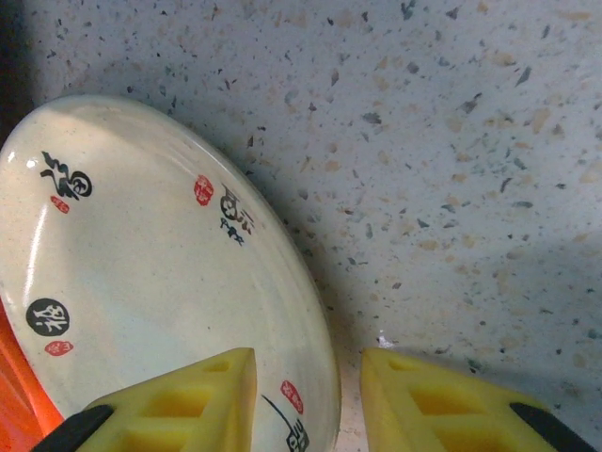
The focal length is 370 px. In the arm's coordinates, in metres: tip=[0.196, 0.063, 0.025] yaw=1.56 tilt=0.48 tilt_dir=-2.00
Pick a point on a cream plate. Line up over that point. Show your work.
Cream plate: pixel (147, 261)
Spot straight below the gripper: (318, 352)
Error right in the picture ≈ -0.074 m
Error up in the picture ≈ 0.011 m
Picture right, in the arm's axes = (cos(yaw), sin(yaw)) = (cos(1.56), sin(1.56)) = (0.011, 1.000)
Picture up, in the arm's axes = (-sin(yaw), cos(yaw)) = (-1.000, 0.011)
Move = error right * picture right + error up * picture up = -0.074 * (0.011, 1.000) + 0.011 * (-1.000, 0.011) = (-0.012, -0.074) m
New position = tip + move = (0.196, 0.063) + (-0.012, -0.074) = (0.184, -0.011) m
Distance to move = sqrt((-0.012)^2 + (-0.074)^2) = 0.075 m
Already lined up (within 0.02 m)? 0.075 >= 0.02, so no
